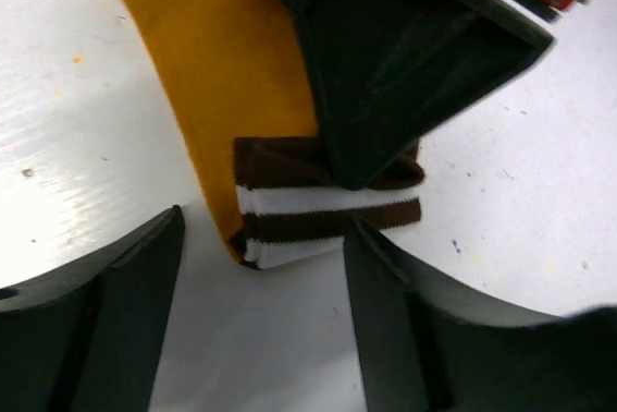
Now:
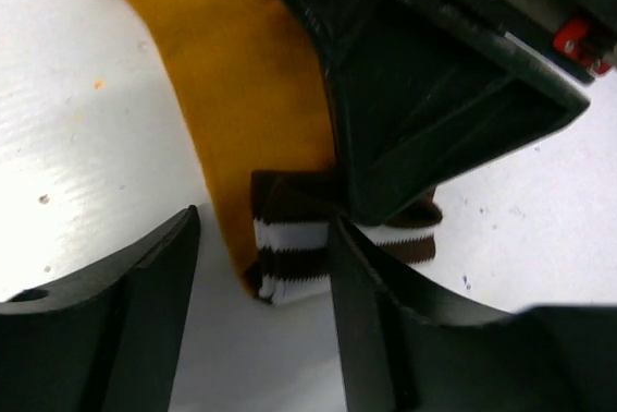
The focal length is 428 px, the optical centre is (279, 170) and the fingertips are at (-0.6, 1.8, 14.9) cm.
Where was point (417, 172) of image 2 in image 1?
[396, 129]
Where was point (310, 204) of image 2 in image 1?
[292, 168]
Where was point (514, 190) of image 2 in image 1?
[501, 153]
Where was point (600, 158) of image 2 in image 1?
[588, 120]
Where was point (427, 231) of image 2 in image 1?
[411, 193]
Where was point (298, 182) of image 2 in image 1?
[278, 146]
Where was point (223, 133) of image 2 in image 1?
[203, 102]
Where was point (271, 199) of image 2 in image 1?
[252, 164]
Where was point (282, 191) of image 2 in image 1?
[262, 155]
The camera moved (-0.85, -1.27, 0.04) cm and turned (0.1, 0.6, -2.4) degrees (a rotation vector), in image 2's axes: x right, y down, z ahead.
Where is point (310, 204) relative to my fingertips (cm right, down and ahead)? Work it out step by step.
Match in image 1: (292, 168)
Lens distortion: small
Without the rotation = (292, 168) rotated by (-0.1, -0.6, 2.4) degrees = (288, 169)
Parallax in y = 169 - 204 = -35 px
Pixels from centre = 169 - 170 = -1 px
Depth = (focal length × move down - pixels from centre × move ahead) / parallax = (428 × (-1.27) - (-1) × 0.04) / (-35) = (-543.56 - (-0.04)) / (-35) = -543.52 / (-35) = 15.5 cm
Right of the camera = (x - centre x) × depth / focal length = (310 - 279) × 15.5 / 428 = 1.1 cm
Down from the camera = (y - centre y) × depth / focal length = (204 - 170) × 15.5 / 428 = 1.2 cm
From the fingertips = (right, down, depth) - fingertips = (1.1, 1.2, 15.5) - (-0.6, 1.8, 14.9) = (1.7, -0.6, 0.6) cm
Between the fingers? maybe
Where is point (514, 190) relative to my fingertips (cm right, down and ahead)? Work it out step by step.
Match in image 1: (501, 153)
Lens distortion: small
Without the rotation = (501, 153) rotated by (-0.1, -0.6, 2.4) degrees = (496, 163)
Parallax in y = 163 - 190 = -27 px
Pixels from centre = 163 - 170 = -7 px
Depth = (focal length × move down - pixels from centre × move ahead) / parallax = (428 × (-1.27) - (-7) × 0.04) / (-27) = (-543.56 - (-0.28)) / (-27) = -543.28 / (-27) = 20.1 cm
Right of the camera ≈ 11.2 cm
Down from the camera ≈ 0.9 cm
From the fingertips = (right, down, depth) - fingertips = (11.2, 0.9, 20.1) - (-0.6, 1.8, 14.9) = (11.8, -0.9, 5.2) cm
Between the fingers? no
